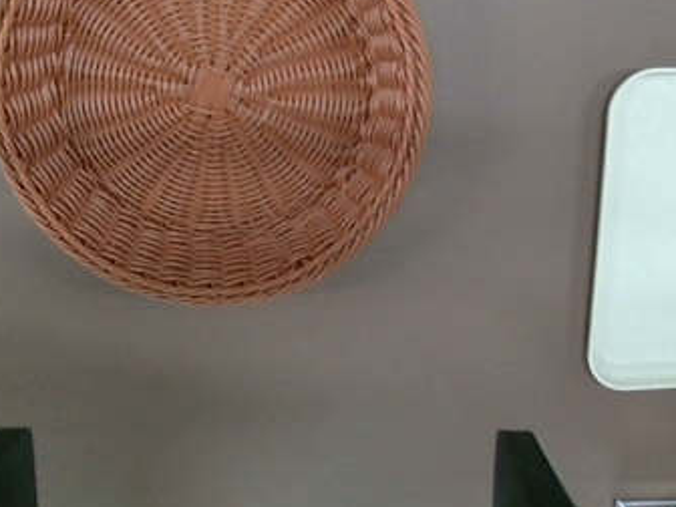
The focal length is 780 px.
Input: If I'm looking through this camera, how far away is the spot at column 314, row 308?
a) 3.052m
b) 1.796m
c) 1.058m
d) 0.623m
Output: d)
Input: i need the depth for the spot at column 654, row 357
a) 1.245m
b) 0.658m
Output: b)
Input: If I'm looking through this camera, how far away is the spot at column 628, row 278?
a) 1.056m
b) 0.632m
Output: b)
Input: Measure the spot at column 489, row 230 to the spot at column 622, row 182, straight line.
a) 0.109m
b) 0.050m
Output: a)
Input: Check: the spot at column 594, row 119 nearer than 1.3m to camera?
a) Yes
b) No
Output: a)
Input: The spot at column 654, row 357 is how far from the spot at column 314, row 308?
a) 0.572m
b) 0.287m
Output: b)
